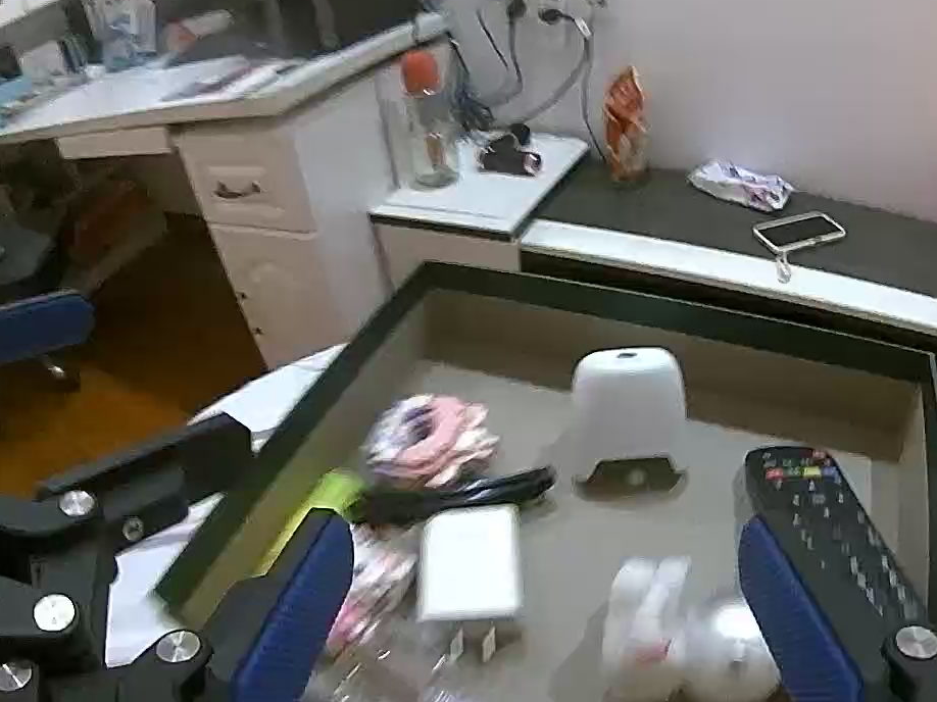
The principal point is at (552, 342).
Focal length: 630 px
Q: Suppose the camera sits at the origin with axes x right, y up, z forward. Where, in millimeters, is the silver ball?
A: [61, -97, 183]
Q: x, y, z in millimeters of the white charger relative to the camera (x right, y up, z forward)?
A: [-28, -81, 240]
